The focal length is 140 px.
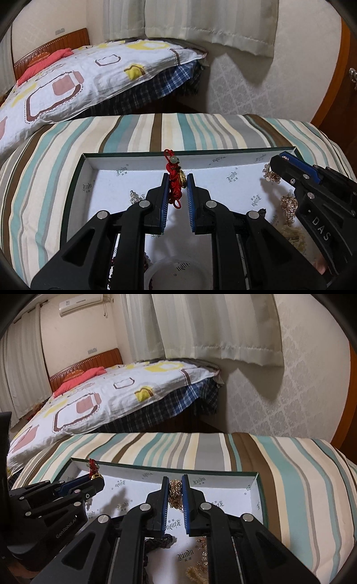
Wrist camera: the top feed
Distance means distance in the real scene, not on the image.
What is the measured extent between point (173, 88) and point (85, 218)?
0.602 meters

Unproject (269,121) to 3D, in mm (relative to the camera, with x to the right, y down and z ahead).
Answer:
(247, -63, 311)

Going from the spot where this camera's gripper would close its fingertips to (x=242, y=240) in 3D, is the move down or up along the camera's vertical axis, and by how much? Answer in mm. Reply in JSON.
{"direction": "down", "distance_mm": 19}

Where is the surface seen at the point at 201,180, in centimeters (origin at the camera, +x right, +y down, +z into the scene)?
(3.0, 4.7, 17.0)

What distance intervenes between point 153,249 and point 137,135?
0.167 metres

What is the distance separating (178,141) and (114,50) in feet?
2.298

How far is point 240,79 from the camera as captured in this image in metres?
0.652

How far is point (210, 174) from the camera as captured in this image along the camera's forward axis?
176 millimetres

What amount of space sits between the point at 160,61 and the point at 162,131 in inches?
17.56

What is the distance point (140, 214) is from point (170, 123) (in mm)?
208

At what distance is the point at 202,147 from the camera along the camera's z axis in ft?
0.656

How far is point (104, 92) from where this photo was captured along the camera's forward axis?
0.399 meters

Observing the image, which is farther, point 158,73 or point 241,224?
point 158,73

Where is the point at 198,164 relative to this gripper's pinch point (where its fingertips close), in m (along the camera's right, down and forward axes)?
(0.026, -0.008, 0.044)

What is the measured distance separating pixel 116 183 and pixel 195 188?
11.3 centimetres

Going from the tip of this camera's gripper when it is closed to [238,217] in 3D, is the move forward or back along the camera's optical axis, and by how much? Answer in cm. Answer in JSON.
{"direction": "back", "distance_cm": 6.2}

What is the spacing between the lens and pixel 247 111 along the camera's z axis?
742mm

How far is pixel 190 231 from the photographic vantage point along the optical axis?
5.00 inches

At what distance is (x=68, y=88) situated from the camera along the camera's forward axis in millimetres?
337

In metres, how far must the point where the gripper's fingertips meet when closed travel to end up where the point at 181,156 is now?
0.037

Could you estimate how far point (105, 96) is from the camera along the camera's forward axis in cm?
40.6

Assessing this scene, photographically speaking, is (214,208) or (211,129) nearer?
(214,208)

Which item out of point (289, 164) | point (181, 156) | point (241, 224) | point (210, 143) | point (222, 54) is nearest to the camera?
point (241, 224)

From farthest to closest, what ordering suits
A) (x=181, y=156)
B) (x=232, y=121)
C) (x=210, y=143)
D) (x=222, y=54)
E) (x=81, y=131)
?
(x=222, y=54) → (x=232, y=121) → (x=81, y=131) → (x=210, y=143) → (x=181, y=156)

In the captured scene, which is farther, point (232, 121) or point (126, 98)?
point (126, 98)

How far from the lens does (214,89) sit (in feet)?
2.647

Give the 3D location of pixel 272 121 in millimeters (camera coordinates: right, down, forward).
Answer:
(266, -65, 317)
